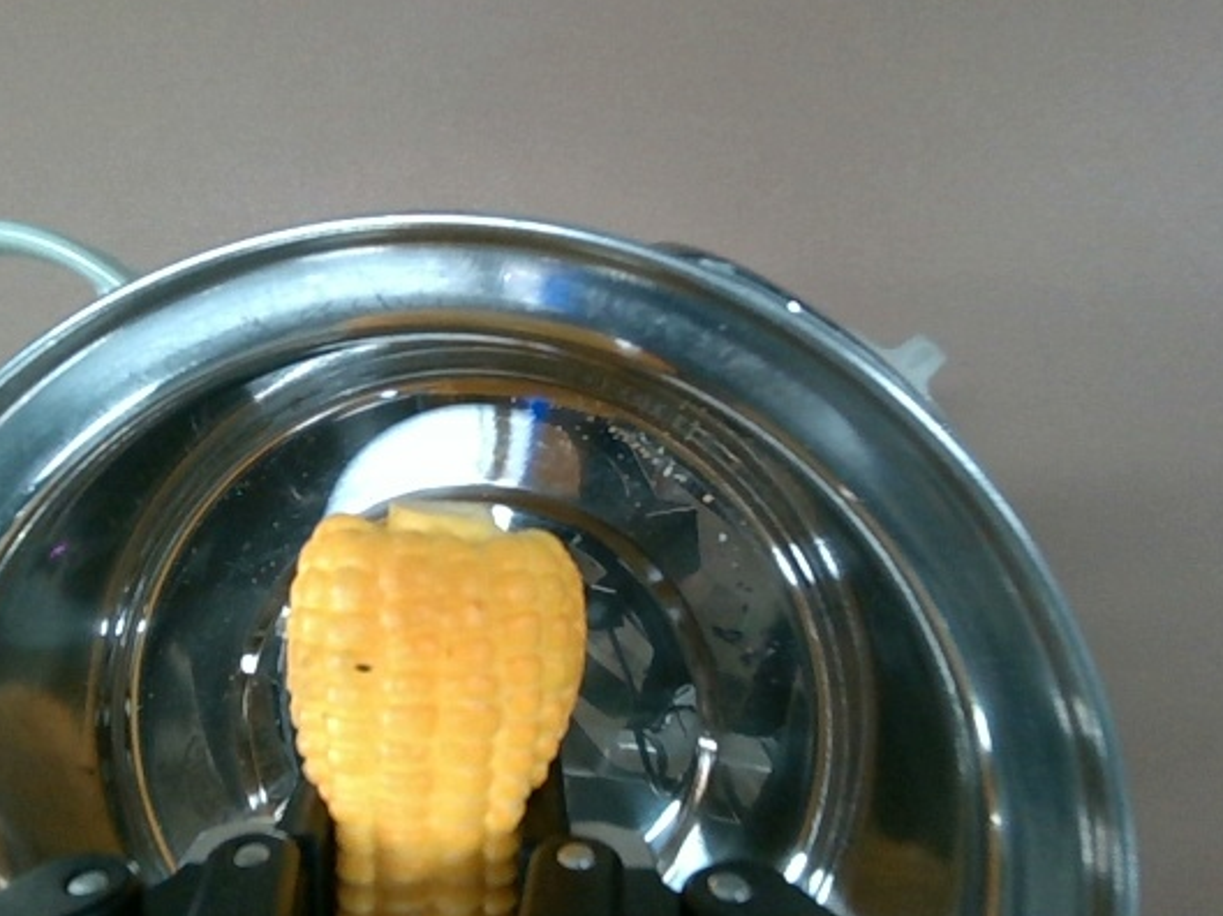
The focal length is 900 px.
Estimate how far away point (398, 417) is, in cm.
21.0
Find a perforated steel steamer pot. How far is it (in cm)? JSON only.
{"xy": [842, 690], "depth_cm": 20.3}
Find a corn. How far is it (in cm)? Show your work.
Pixel: (435, 621)
Edges: (304, 759), (551, 759)
Size in pixels = 551 - 304 = 247 px
Real size ≈ 3.6 cm
Depth = focal length × real size / size in pixels = 900 × 3.6 / 247 = 13.1 cm
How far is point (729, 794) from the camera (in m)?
0.233
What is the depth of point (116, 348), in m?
0.158
